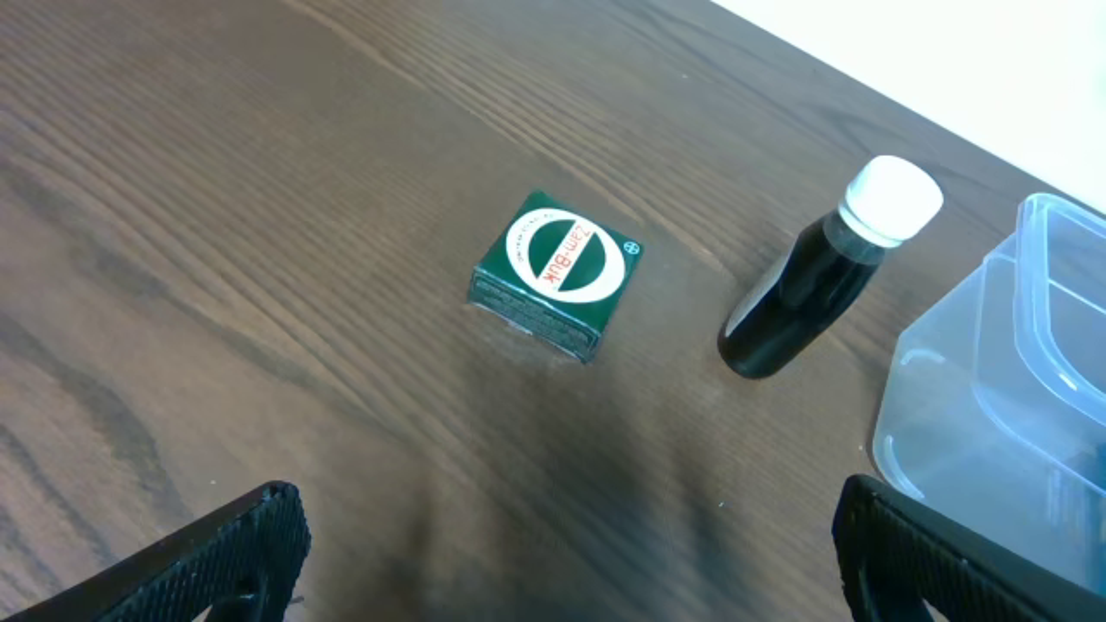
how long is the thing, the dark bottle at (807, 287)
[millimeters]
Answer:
Approximately 115 mm.
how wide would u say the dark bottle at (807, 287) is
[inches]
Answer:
Looks like 1.3 in.
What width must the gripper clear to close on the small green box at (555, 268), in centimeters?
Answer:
That'd be about 6.1 cm.
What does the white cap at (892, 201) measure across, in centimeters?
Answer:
Maybe 3.3 cm.
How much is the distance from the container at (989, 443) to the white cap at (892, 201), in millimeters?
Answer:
Looks like 109 mm.
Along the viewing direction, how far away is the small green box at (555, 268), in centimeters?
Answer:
Somewhere near 25.1 cm.
